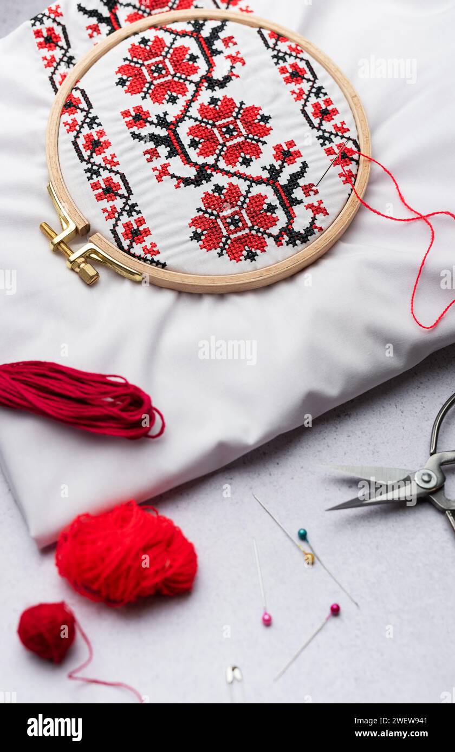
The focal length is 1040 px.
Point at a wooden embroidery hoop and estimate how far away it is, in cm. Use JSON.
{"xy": [165, 275], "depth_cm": 48.8}
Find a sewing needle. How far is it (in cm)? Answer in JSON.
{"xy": [331, 164], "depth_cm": 50.8}
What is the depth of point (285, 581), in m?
0.470
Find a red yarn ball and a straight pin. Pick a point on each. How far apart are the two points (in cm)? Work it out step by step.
Red yarn ball: pixel (125, 555), depth ≈ 44.5 cm
Straight pin: pixel (265, 613), depth ≈ 46.4 cm
Offset in the image plane ≈ 6.7 cm
Depth offset = 46.4 − 44.5 = 1.9 cm
Total distance = √(offset in the image plane² + depth offset²) = √(6.7² + 1.9²) = 7.0 cm
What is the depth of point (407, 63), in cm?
53.0
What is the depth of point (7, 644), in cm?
45.5
